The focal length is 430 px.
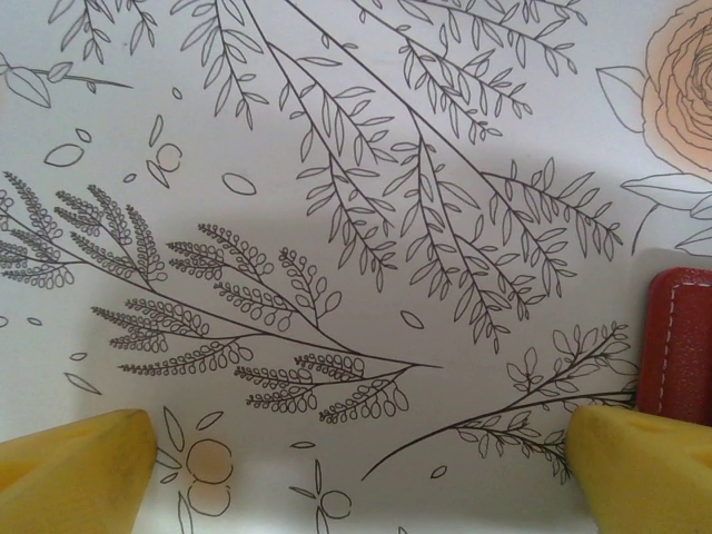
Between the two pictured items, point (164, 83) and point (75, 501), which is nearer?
point (75, 501)

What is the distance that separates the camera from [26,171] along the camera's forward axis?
0.313 ft

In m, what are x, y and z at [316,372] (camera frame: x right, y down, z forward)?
(-0.009, 0.023, 0.094)

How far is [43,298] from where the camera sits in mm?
96

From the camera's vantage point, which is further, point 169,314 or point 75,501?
point 169,314

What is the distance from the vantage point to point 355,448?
95 mm

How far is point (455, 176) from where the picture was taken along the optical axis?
9.2 centimetres

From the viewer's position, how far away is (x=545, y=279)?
3.64 inches

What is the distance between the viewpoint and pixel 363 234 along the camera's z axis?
0.093 meters

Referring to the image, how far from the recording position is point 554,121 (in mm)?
91

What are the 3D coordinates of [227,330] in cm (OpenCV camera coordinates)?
(-2.9, 1.4, 9.5)

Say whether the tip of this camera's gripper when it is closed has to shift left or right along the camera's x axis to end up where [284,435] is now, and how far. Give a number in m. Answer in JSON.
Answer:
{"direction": "left", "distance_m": 0.018}

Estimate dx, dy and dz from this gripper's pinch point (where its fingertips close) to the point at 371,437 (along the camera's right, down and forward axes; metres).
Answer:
(0.001, 0.003, 0.001)

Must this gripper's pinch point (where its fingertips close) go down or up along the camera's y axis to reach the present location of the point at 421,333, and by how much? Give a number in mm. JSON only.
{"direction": "up", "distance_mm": 20}

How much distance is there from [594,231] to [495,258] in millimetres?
22

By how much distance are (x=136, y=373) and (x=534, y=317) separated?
88 mm

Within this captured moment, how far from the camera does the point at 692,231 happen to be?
3.59 inches

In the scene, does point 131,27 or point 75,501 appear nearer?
point 75,501

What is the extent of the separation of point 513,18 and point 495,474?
9.8cm

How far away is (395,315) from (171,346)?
0.050m

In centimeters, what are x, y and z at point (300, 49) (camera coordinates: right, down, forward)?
(-1.3, -4.7, 9.3)

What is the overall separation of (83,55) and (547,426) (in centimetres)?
13.0

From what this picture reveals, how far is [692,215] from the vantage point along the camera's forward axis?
0.299 feet

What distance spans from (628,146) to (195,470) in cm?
11.7

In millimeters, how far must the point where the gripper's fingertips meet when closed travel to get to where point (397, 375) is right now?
13
